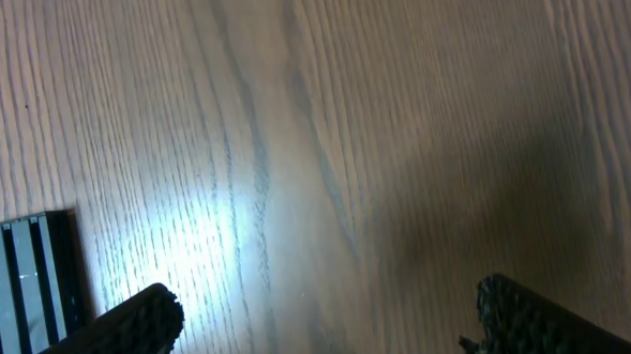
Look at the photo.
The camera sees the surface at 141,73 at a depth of 26.8 cm.
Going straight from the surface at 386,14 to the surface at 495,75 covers 9.3 cm.
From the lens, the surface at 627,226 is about 24.1 cm away.
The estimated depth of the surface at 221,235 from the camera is 25.6 cm.
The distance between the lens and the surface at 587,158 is 24.5 cm.
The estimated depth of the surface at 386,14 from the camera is 26.0 cm.
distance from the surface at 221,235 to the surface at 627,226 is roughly 29.3 cm
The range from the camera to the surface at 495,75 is 25.3 cm.
